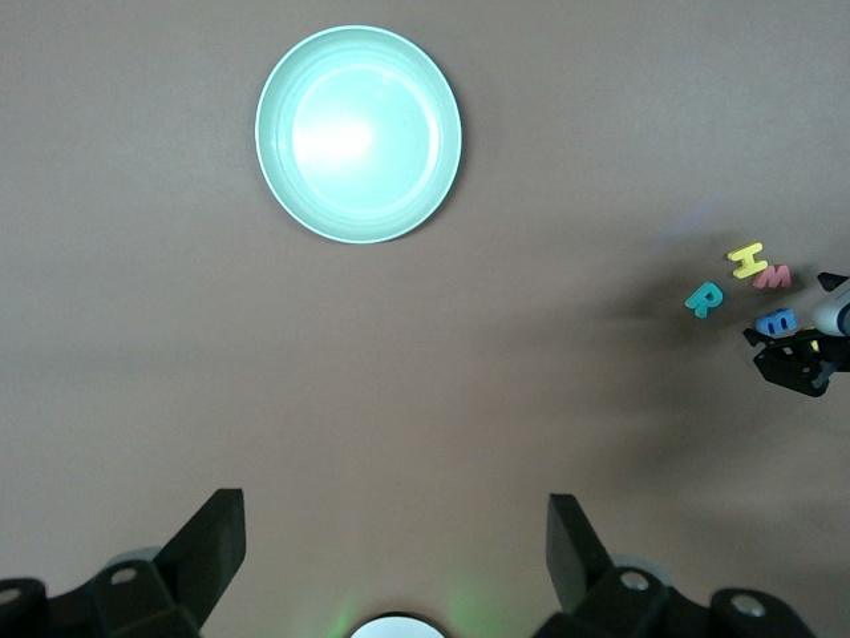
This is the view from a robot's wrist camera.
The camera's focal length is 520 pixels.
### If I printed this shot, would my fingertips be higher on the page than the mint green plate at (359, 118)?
no

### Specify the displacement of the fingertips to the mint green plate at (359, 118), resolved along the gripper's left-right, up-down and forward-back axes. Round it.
6 cm to the left, 23 cm up and 37 cm forward

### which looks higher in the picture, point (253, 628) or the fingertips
the fingertips

